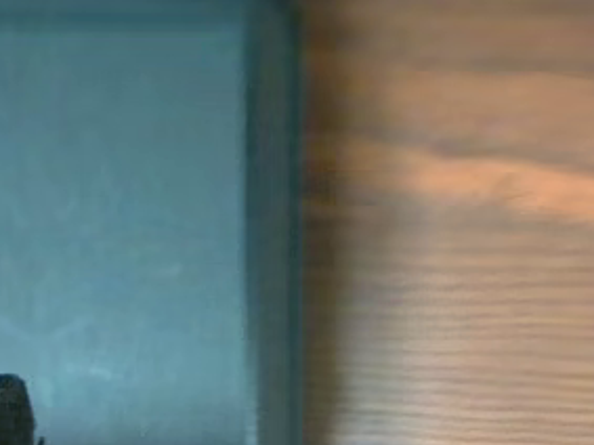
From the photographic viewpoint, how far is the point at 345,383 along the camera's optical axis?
215mm

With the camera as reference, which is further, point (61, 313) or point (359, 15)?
point (61, 313)

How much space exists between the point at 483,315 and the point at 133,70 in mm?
129

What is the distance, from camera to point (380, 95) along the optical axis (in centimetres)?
19.8

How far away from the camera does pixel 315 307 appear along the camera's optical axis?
21.1 centimetres

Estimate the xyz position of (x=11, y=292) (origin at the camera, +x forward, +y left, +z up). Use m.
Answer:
(0.217, 0.088, -0.021)

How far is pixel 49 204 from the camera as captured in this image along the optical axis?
21.1 centimetres

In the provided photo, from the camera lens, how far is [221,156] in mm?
204

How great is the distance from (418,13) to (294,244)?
78mm

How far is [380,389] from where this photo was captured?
214mm

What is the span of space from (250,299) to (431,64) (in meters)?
0.09

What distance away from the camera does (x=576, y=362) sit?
20.8 centimetres

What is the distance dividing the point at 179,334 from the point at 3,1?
0.11 metres

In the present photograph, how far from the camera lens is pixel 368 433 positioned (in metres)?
0.22

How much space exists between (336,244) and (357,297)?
0.69 inches

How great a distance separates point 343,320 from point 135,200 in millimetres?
73

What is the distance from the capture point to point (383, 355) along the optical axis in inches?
8.36

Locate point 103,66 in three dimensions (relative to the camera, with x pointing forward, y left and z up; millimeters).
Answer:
(202, 57, 46)

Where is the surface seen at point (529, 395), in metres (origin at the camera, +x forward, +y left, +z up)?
(0.211, -0.072, -0.053)
